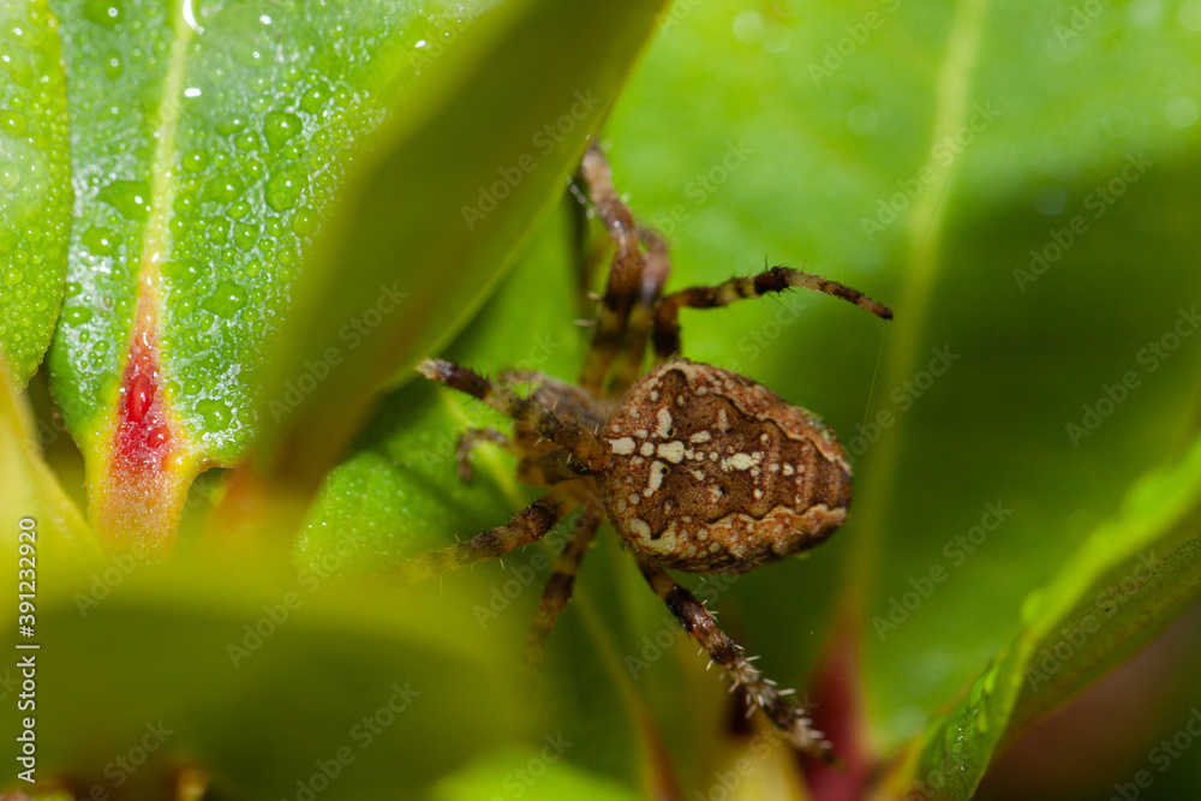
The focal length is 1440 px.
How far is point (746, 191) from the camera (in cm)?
3.6
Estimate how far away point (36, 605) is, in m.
0.027
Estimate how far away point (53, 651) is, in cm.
2.7
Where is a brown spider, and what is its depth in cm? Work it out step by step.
Position in the image: (662, 453)
Edges: (585, 155), (816, 755)
Apparent size = sqrt((816 - 585)^2 + (755 - 155)^2) = 643 px
Real size ≈ 2.0 cm
Distance = focal length * real size / apparent size = 1440 * 2.0 / 643 = 4.5 cm
